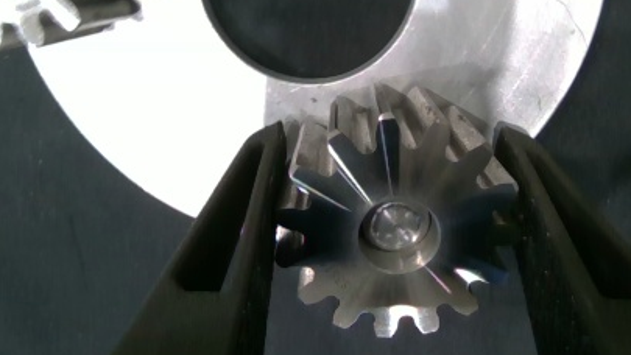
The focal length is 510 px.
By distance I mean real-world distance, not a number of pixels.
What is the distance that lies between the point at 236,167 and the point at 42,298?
0.315 feet

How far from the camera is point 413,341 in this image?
0.163m

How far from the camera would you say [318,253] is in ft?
0.336

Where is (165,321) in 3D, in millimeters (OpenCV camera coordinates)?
(-21, 21, 75)

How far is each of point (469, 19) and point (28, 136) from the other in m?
0.119

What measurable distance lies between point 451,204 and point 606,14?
0.230 feet

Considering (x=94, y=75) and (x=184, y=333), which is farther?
(x=94, y=75)

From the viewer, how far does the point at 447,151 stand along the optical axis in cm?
9.8

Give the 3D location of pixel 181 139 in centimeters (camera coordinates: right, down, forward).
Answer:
(-3.4, -1.0, 13.3)

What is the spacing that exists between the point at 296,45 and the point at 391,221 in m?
0.052

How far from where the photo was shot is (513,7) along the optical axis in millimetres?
116

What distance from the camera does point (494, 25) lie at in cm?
11.8

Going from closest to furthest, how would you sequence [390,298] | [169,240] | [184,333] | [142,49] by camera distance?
1. [184,333]
2. [390,298]
3. [142,49]
4. [169,240]

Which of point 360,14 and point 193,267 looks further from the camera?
point 360,14

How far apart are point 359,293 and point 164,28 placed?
0.255 ft

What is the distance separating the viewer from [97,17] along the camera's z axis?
103 millimetres

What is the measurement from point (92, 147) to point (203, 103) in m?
0.035

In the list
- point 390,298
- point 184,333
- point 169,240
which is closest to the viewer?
point 184,333

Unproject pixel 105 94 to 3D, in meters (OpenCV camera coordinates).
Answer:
(-0.053, -0.021, 0.131)

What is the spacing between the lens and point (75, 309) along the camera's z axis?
0.531ft

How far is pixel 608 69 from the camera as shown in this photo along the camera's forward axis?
0.416 ft

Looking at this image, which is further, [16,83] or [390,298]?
[16,83]

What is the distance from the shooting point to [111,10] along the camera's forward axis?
106 millimetres
